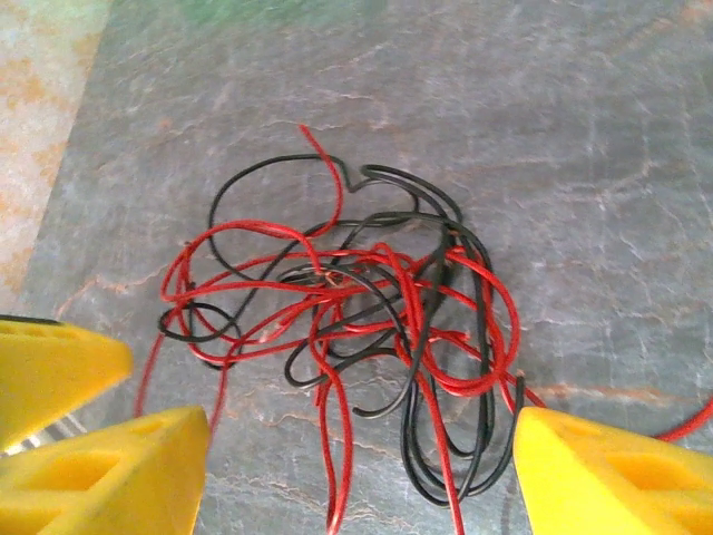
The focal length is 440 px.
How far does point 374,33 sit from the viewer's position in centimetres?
27.6

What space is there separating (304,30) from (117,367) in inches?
9.90

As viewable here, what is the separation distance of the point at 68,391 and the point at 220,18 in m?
0.316

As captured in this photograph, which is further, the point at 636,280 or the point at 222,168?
the point at 222,168

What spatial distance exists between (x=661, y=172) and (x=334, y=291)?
6.38 inches

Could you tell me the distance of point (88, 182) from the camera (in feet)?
1.427

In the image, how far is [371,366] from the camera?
23.8 centimetres

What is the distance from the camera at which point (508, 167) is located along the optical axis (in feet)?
0.715

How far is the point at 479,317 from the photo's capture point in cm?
18.7

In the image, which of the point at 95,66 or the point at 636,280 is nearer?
the point at 636,280

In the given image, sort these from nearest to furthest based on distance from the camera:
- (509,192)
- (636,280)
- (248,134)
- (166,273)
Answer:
(636,280)
(509,192)
(248,134)
(166,273)

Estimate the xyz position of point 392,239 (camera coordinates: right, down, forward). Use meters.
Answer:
(0.018, -0.014, 0.245)

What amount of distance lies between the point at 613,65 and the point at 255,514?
31.0 centimetres

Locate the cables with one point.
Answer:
(335,280)

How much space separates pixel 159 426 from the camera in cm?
8.0

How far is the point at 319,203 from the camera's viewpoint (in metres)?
0.277

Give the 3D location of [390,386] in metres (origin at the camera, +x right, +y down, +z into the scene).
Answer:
(0.016, 0.065, 0.231)

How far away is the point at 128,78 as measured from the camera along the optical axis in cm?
42.8
